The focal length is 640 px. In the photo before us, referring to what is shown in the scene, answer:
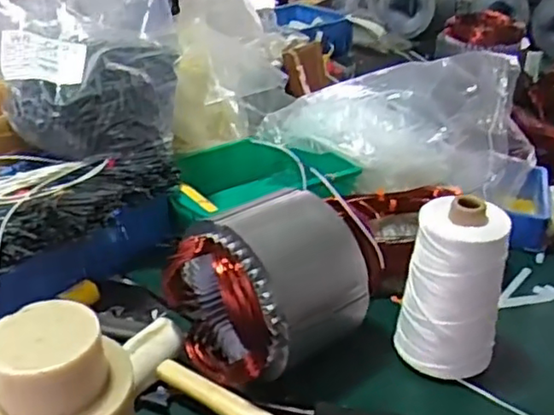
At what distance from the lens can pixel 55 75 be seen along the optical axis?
74.4 cm

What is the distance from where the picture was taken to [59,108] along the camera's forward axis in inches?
29.26

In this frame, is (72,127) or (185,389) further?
(72,127)

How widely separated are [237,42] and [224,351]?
1.921ft

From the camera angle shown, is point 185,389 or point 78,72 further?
point 78,72

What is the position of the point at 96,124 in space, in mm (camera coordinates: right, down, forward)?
(-217, -100, 765)

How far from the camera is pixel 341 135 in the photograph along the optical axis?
0.856 meters

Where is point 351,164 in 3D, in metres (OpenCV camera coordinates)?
(0.101, -0.058, 0.871)

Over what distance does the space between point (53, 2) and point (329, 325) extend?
527 mm

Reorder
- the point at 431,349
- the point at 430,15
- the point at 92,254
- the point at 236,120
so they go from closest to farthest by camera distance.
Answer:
the point at 431,349
the point at 92,254
the point at 236,120
the point at 430,15

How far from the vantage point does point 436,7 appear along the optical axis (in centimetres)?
171.3

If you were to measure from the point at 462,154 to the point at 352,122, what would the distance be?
5.86 inches

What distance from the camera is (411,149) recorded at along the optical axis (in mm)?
824

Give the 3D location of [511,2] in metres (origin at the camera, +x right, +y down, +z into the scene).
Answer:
(0.637, -0.556, 1.758)

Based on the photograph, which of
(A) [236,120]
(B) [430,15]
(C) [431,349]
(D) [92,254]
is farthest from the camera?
(B) [430,15]

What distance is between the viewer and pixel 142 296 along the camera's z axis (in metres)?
0.738

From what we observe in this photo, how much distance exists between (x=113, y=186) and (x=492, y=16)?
876 mm

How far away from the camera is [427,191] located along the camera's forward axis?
790 mm

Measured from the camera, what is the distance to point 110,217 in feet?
2.195

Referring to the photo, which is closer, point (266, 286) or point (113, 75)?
point (266, 286)

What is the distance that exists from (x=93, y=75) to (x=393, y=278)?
0.425 meters

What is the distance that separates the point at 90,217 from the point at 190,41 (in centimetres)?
39.1

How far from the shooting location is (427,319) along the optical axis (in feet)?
1.915
